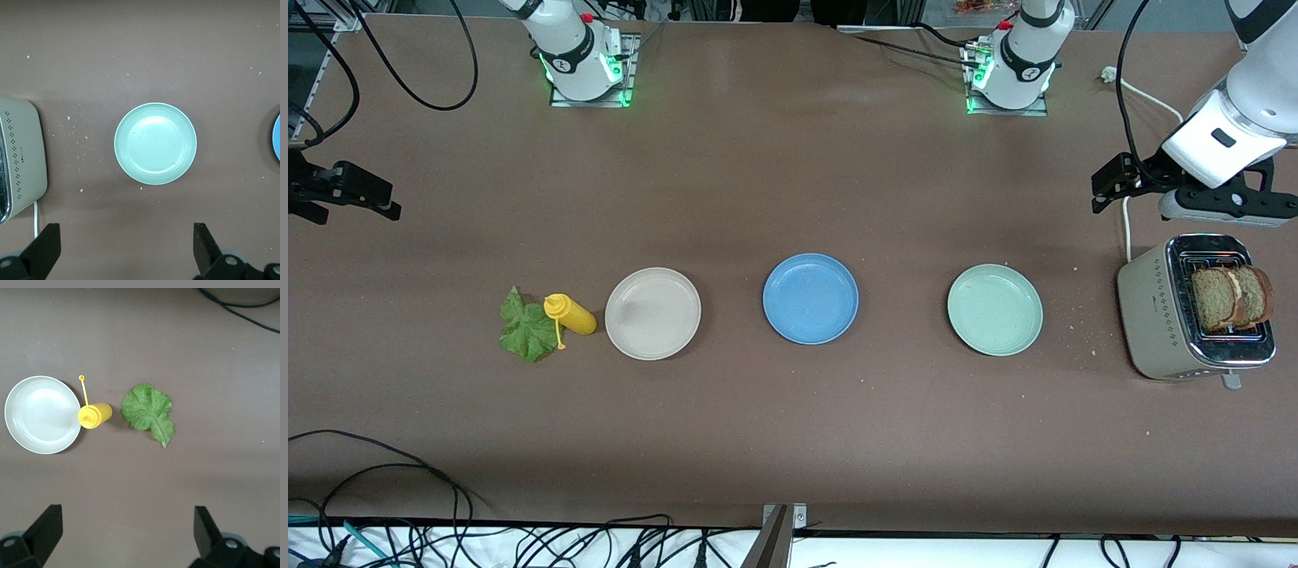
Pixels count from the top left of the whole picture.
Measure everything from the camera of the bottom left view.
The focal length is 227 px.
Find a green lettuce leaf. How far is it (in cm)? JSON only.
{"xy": [149, 411], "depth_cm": 57.0}
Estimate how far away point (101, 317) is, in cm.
55.3
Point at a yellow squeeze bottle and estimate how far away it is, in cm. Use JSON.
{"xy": [94, 414], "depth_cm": 43.5}
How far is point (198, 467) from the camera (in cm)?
60.1
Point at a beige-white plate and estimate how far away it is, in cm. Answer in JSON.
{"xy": [43, 414], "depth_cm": 58.6}
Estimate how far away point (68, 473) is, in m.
0.614
